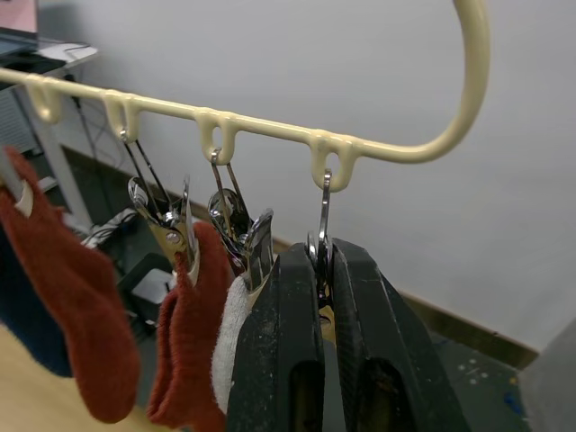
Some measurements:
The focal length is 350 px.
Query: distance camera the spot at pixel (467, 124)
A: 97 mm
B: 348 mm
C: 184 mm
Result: A: 97 mm
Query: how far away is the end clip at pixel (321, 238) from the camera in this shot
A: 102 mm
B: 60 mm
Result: A: 102 mm
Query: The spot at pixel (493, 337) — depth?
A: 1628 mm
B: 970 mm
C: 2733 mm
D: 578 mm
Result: B: 970 mm
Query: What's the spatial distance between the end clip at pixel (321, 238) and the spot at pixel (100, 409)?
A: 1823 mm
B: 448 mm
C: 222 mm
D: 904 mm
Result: C: 222 mm
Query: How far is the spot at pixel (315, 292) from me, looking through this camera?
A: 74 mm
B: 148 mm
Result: A: 74 mm
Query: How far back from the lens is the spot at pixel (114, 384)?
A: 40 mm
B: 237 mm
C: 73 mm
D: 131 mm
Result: B: 237 mm
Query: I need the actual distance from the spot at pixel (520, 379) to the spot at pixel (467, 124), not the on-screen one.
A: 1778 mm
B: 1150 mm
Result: B: 1150 mm
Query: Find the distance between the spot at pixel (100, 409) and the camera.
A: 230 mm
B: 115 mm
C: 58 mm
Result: A: 230 mm
